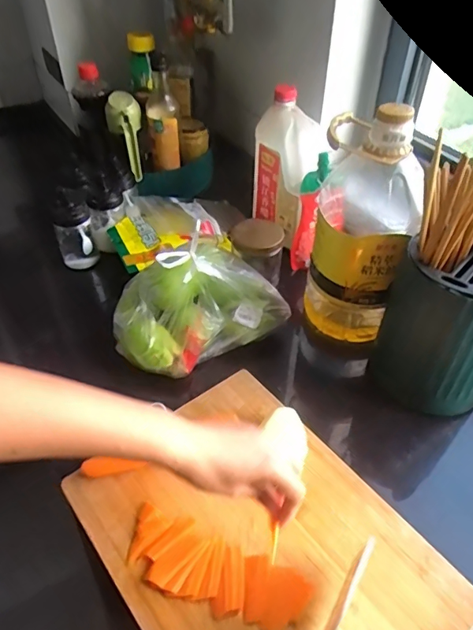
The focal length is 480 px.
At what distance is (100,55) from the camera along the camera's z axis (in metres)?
1.064

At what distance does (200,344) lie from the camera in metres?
0.643

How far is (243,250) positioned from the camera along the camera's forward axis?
77.7cm

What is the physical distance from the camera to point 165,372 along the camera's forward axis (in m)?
0.641

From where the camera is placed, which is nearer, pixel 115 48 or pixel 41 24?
pixel 115 48

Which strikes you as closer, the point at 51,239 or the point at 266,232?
the point at 266,232

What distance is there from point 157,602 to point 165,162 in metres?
0.723

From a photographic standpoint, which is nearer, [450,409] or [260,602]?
[260,602]

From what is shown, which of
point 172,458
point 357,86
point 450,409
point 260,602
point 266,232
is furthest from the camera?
point 357,86

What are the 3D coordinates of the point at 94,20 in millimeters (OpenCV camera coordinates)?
(-307, -639, 1045)

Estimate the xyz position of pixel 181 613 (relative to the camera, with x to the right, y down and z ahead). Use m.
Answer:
(-0.051, 0.280, 0.450)

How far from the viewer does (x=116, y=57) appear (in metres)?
1.092

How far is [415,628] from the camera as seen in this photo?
1.466 feet

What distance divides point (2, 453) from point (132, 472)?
23.3cm

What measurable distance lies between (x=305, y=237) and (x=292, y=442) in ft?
1.289

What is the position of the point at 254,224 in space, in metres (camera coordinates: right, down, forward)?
(0.028, -0.145, 0.770)

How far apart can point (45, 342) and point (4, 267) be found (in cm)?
20.7

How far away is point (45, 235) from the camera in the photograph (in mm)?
867

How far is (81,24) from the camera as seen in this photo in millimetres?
1029

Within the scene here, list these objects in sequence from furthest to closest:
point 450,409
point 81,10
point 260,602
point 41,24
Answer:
point 41,24 → point 81,10 → point 450,409 → point 260,602

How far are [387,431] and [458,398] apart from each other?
11.0 centimetres

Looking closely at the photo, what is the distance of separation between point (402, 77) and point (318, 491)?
2.256ft

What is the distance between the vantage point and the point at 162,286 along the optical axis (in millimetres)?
640
